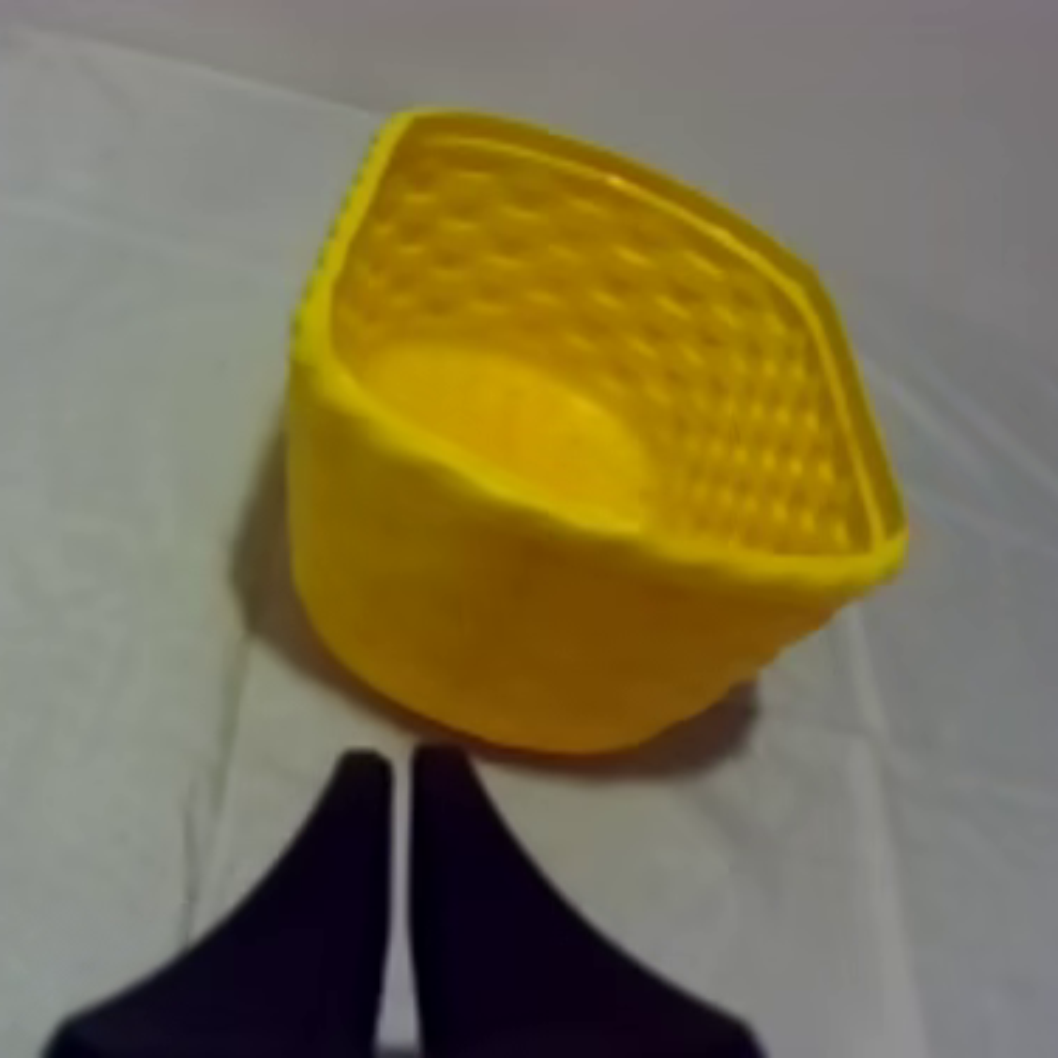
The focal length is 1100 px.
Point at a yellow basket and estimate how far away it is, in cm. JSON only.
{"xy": [673, 561], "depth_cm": 25.0}
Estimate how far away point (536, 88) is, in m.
0.59
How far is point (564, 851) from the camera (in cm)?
30.9
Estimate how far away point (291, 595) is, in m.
0.34
